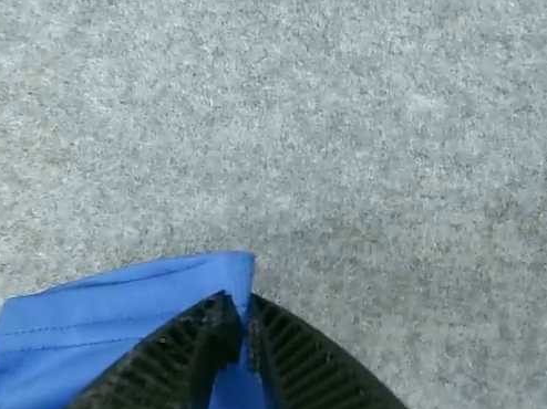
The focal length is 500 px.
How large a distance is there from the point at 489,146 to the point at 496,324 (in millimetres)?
69

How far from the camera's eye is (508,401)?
0.618 feet

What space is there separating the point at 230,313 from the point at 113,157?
0.103 metres

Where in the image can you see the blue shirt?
[104, 327]

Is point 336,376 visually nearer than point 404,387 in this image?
Yes

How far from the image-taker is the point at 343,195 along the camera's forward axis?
0.658 ft

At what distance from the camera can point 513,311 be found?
0.193 metres

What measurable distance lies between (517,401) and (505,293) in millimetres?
40

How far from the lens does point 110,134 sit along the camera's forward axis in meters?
0.206

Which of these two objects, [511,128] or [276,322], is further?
[511,128]

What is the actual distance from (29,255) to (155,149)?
6.5 centimetres

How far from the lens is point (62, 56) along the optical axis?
211 millimetres

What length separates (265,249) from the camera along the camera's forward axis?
0.198 metres

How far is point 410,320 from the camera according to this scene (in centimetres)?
19.4

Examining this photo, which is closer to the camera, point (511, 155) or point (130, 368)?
point (130, 368)

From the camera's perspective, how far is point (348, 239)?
0.651 ft

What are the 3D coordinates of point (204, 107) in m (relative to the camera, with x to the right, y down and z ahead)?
(-0.028, -0.040, 0.207)

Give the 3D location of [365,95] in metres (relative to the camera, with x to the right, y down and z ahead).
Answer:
(0.037, -0.044, 0.206)
